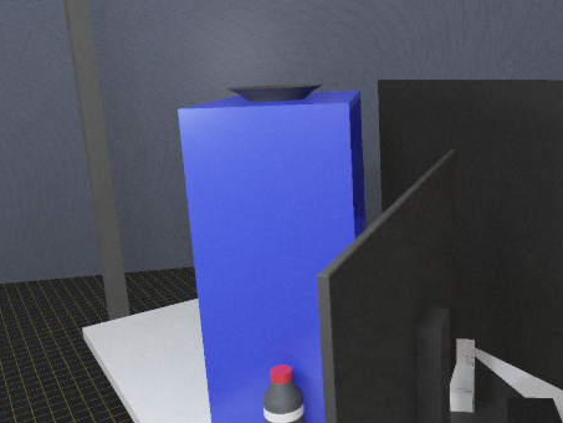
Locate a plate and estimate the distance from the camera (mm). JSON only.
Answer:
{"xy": [275, 93], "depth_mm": 895}

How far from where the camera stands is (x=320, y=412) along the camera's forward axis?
0.906 m

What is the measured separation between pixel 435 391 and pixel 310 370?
30.7 cm

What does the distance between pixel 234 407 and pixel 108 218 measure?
160.9cm

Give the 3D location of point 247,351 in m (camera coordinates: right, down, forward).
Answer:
(-0.047, 0.202, 0.901)

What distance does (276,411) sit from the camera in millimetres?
852

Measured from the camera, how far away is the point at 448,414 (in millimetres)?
656

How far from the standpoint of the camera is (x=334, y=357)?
383mm

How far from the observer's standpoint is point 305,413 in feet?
2.988

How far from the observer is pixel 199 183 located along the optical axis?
85.2cm

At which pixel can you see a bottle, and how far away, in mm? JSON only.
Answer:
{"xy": [283, 417], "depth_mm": 853}

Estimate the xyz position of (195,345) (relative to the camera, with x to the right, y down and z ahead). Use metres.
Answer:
(-0.170, 0.269, 1.269)

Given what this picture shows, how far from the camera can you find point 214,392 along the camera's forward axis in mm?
926

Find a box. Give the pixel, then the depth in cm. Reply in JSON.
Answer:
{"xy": [531, 422], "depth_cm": 81.9}

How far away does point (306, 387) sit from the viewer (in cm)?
90.0
